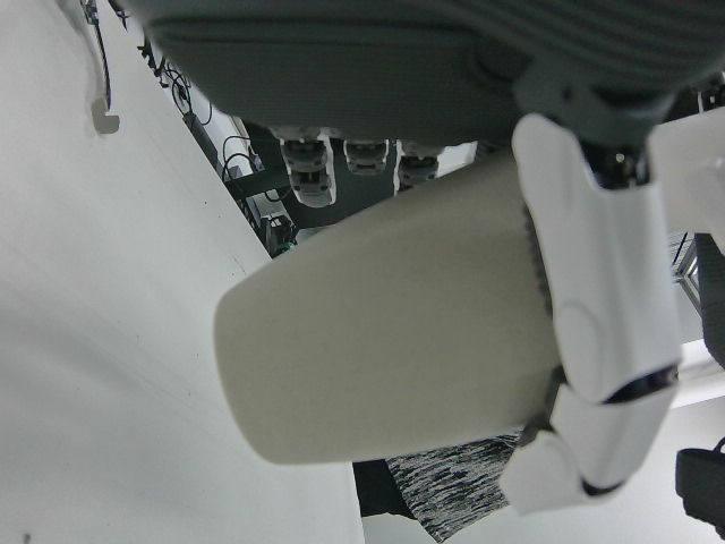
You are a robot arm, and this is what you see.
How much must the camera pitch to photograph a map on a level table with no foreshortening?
85°
